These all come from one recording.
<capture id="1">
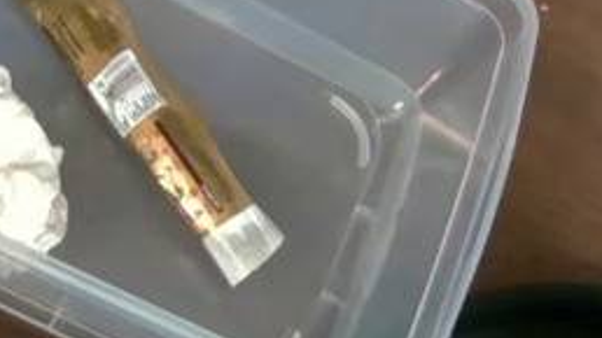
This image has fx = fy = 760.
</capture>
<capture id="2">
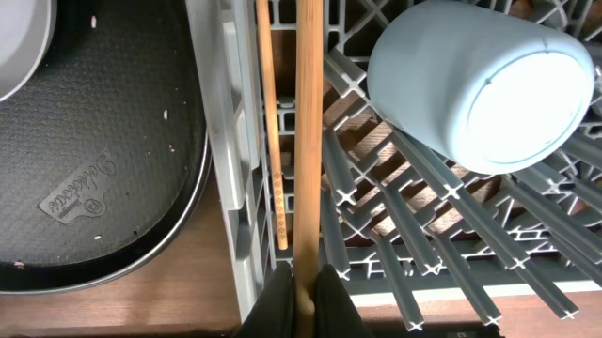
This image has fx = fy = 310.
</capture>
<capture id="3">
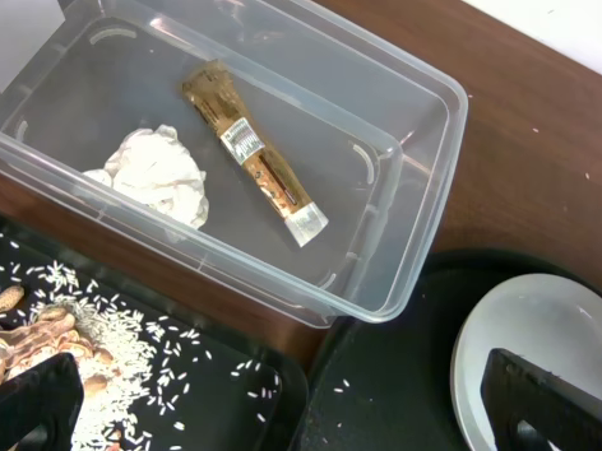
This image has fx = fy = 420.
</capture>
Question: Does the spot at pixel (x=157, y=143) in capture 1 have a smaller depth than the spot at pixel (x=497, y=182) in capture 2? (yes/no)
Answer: No.

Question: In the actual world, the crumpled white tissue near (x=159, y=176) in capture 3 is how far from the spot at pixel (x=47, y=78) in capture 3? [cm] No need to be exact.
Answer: 15cm.

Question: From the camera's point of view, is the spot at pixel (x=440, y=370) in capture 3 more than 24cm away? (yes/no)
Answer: Yes.

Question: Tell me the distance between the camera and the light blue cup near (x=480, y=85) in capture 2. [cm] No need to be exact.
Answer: 11cm.

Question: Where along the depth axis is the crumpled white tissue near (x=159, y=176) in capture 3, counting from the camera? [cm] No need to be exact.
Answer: 28cm.

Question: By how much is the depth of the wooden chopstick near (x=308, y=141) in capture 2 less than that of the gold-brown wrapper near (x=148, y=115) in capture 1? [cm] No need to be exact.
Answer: 24cm.

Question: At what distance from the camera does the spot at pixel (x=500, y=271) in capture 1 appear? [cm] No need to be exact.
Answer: 39cm.

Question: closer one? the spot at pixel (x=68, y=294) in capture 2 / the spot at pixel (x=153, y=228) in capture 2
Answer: The spot at pixel (x=153, y=228) in capture 2.

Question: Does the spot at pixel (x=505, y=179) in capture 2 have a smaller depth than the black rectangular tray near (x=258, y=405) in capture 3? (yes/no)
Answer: Yes.

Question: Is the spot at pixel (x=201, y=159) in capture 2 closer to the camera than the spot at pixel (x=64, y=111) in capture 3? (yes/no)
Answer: Yes.

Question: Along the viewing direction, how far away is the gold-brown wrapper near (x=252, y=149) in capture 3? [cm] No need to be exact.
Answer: 32cm.

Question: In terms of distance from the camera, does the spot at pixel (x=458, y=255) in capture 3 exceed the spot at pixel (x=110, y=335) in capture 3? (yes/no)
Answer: Yes.

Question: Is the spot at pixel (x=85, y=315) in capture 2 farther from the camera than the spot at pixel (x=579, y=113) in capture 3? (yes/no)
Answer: No.

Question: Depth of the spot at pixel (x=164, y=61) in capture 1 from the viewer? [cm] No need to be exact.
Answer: 37cm.

